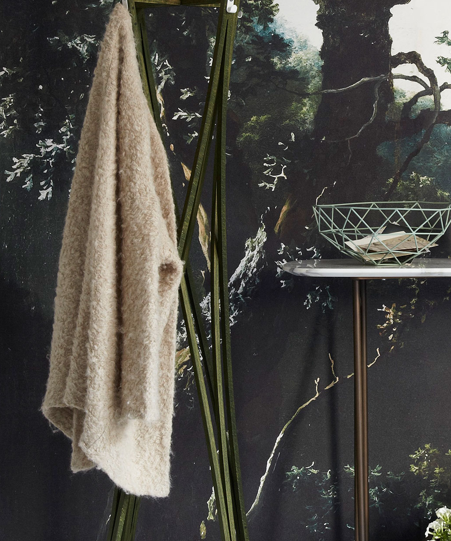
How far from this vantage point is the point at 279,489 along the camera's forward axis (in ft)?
7.82

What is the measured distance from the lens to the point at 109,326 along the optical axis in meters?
1.83

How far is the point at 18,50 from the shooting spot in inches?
92.4

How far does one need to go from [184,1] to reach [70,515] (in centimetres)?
135

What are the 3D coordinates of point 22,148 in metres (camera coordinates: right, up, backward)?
(-0.54, 0.32, -2.37)

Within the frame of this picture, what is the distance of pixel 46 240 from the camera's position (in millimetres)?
2385

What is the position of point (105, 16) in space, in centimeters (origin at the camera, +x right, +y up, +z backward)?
(-32, 67, -233)

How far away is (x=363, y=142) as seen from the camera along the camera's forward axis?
7.64 feet

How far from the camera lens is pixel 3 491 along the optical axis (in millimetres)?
2422

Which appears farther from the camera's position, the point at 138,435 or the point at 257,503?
the point at 257,503

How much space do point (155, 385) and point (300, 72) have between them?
948 mm

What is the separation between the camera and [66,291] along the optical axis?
1914mm

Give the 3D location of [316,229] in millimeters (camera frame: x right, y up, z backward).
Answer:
(237, 108, -2345)

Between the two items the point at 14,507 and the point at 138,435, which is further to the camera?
the point at 14,507

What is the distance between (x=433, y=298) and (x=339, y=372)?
313mm

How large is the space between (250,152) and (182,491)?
90 centimetres

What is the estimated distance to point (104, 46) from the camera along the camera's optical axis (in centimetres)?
184

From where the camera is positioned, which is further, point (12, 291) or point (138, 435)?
point (12, 291)

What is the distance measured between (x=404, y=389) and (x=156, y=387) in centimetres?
80

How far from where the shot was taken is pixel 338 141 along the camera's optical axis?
2331 mm

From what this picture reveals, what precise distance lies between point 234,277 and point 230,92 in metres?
0.49
